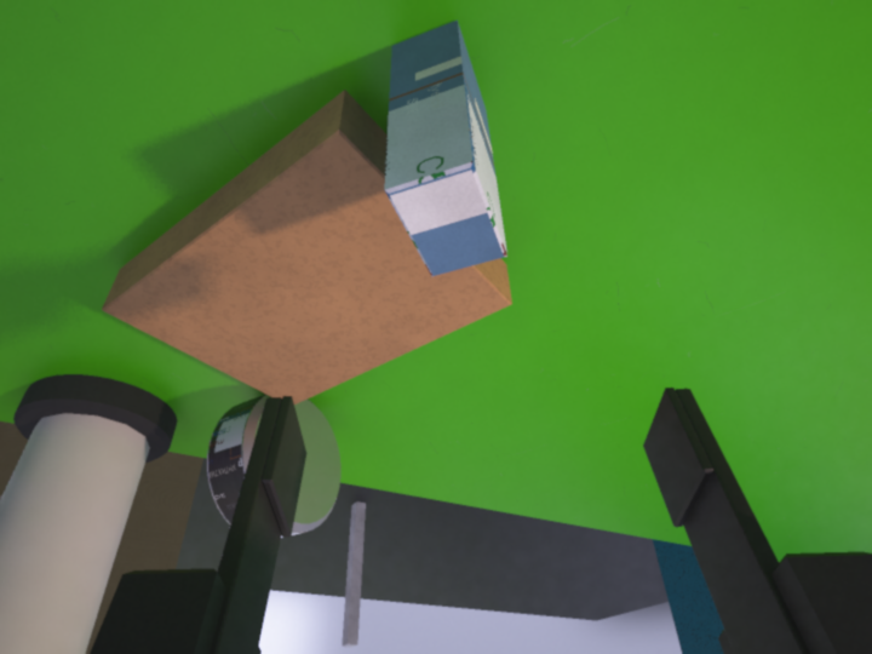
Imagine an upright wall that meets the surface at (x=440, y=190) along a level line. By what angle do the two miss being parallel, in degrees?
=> ~90°
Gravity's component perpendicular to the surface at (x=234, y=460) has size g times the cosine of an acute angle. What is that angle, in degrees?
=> ~69°
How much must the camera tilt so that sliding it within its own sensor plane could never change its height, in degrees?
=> ~52°
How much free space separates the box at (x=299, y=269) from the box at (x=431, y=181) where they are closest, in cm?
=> ~1.3 cm
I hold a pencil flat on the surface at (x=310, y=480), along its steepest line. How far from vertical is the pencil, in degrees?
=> ~0°
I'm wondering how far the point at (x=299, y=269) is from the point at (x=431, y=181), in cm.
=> ~10.9 cm
